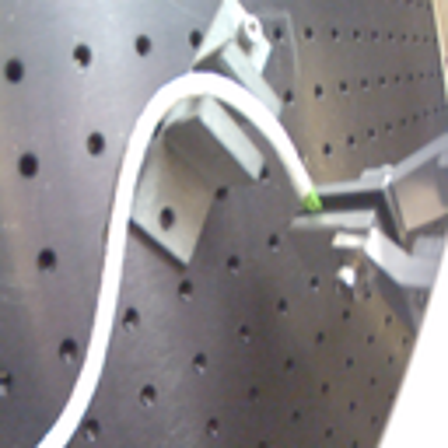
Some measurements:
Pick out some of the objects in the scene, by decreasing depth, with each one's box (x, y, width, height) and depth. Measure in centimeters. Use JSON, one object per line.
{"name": "gray metal bracket", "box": [133, 98, 129, 168], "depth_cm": 13.2}
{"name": "gray metal bracket", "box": [192, 0, 92, 116], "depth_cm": 12.4}

